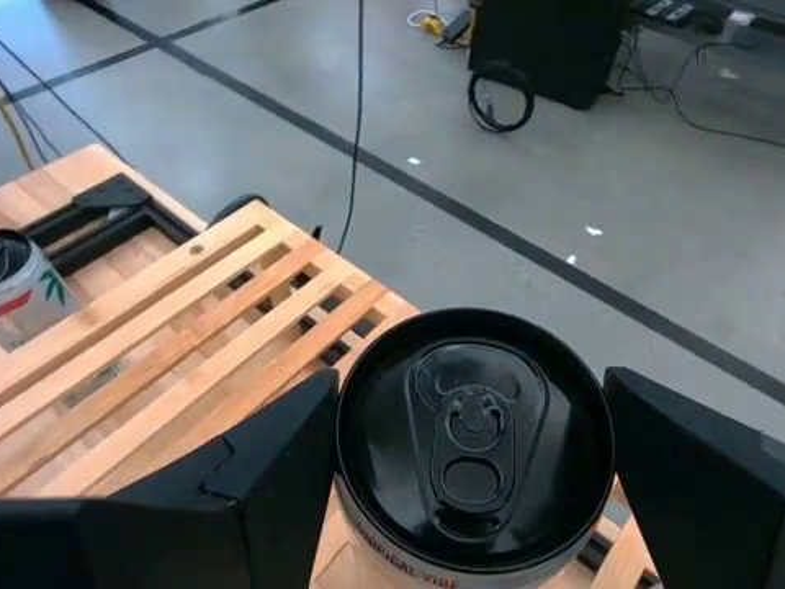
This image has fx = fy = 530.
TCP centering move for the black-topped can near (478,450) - left 0.1 cm, down 0.5 cm
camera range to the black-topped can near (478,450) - 9.8 cm
